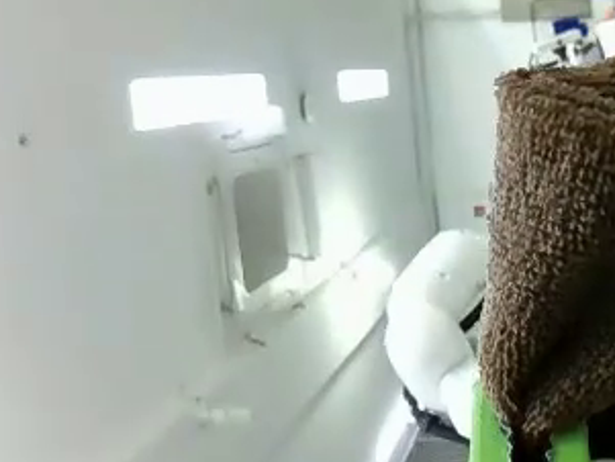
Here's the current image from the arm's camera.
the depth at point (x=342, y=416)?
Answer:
4.04 m.
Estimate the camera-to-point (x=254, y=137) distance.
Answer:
3.34 m.
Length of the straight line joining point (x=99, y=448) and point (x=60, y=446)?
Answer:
0.18 m.
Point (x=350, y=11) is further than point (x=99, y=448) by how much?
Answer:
2.39 m.
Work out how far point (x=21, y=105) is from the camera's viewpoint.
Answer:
2.02 m.
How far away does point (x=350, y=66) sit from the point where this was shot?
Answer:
4.55 m.
